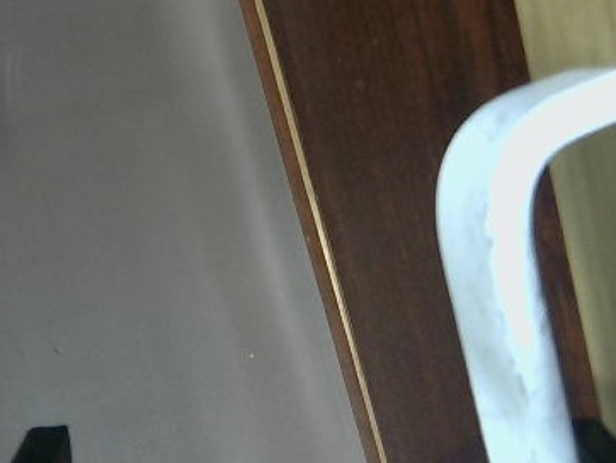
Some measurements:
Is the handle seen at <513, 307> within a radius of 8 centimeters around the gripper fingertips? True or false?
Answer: True.
